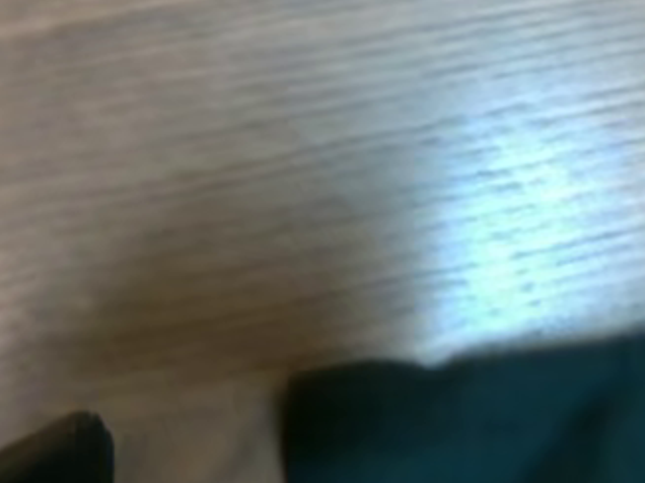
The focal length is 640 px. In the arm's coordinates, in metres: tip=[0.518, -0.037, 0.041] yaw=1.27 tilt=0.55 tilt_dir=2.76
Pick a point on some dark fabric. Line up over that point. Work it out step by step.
Dark fabric: pixel (513, 466)
Going straight down, the gripper lands at: (402, 395)
Error right in the picture: about 0.025 m
Error up in the picture: about -0.015 m
Picture right, in the arm's axes = (cos(yaw), sin(yaw)) = (cos(1.27), sin(1.27)) = (0.296, 0.955)
Picture up, in the arm's axes = (-sin(yaw), cos(yaw)) = (-0.955, 0.296)
Move = error right * picture right + error up * picture up = 0.025 * (0.296, 0.955) + (-0.015) * (-0.955, 0.296) = (0.022, 0.019) m
Goal = tip + move = (0.518, -0.037) + (0.022, 0.019) = (0.540, -0.018) m
Length of the move = sqrt(0.022^2 + 0.019^2) = 0.029 m
Lined up to begin with (within 0.02 m)? 0.029 >= 0.02, so no
